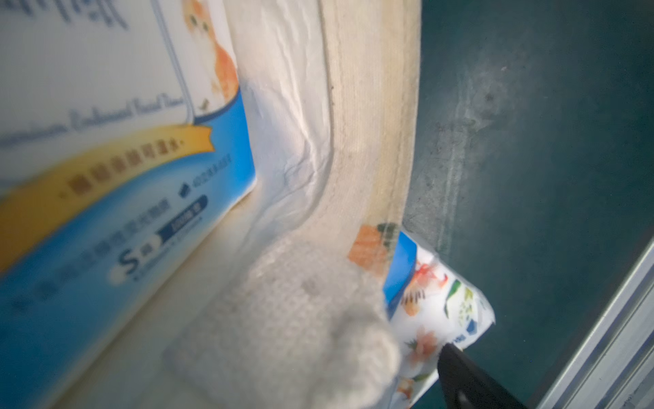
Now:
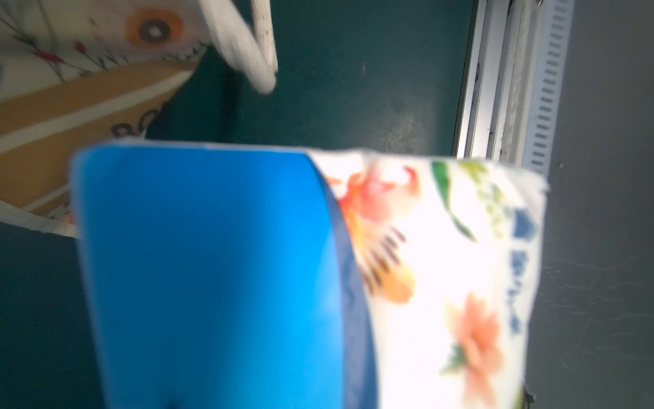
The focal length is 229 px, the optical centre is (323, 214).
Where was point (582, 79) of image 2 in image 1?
out of view
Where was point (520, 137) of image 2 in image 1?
out of view
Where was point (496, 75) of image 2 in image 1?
out of view
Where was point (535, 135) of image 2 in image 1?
out of view
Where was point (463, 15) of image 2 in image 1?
out of view
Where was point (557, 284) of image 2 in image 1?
out of view
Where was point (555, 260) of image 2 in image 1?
out of view
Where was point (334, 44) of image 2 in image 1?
out of view
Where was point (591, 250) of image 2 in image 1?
out of view
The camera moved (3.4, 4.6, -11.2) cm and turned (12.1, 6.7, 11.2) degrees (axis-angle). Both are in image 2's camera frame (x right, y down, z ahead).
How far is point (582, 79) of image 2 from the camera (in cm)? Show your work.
Match in image 1: out of view, so can't triangulate
Depth by eye ≈ 30.0 cm
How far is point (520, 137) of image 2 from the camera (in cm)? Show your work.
Match in image 1: out of view, so can't triangulate
Depth by eye ≈ 29.1 cm
